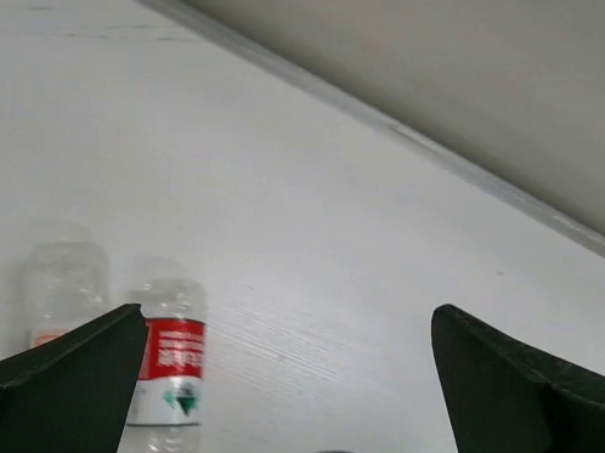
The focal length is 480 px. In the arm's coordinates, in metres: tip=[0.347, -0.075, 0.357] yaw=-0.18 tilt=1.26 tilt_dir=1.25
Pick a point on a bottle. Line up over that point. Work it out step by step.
Bottle: at (66, 273)
Where the gripper would land: (160, 387)
Gap right in the picture ~ -0.088 m
Gap up in the picture ~ 0.097 m
Picture right, in the arm's axes = (cos(yaw), sin(yaw)) = (cos(-0.18), sin(-0.18)) = (0.984, -0.179)
Picture up, in the arm's axes = (-sin(yaw), cos(yaw)) = (0.179, 0.984)
Move = gap right * picture right + gap up * picture up = -0.088 * (0.984, -0.179) + 0.097 * (0.179, 0.984) = (-0.069, 0.111) m
Target = tip + move = (0.347, -0.075) + (-0.069, 0.111) = (0.278, 0.036) m
Distance to move = sqrt((-0.069)**2 + 0.111**2) = 0.131 m
Lined up before the move (within 0.02 m)? 0.131 >= 0.02, so no
